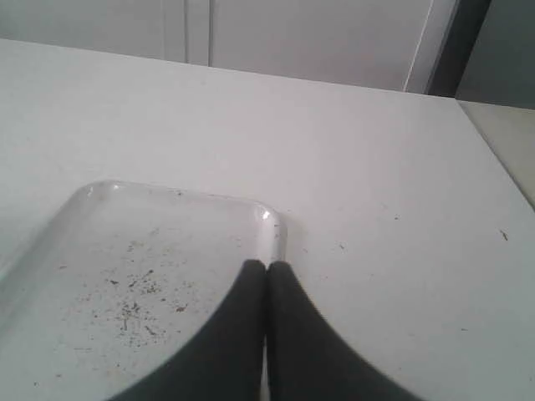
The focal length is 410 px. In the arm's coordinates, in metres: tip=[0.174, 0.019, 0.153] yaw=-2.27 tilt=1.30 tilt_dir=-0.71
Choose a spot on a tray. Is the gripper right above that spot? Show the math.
Tray: pixel (273, 236)
Spot straight below the gripper: below the image
Offset right in the image ≈ 0.017 m
Offset up in the image ≈ 0.189 m
Image right, in the arm's axes = (cos(yaw), sin(yaw)) = (cos(-2.27), sin(-2.27)) = (-0.644, -0.765)
Image up, in the arm's axes = (-sin(yaw), cos(yaw)) = (0.765, -0.644)
Move = offset right · image right + offset up · image up = 0.017 · (-0.644, -0.765) + 0.189 · (0.765, -0.644) = (0.134, -0.135) m
New position = tip + move = (0.174, 0.019) + (0.134, -0.135) = (0.308, -0.116) m
Distance to move = √(0.134² + (-0.135)²) = 0.190 m
Lined up (within 0.02 m)? 0.190 ≥ 0.02, so no
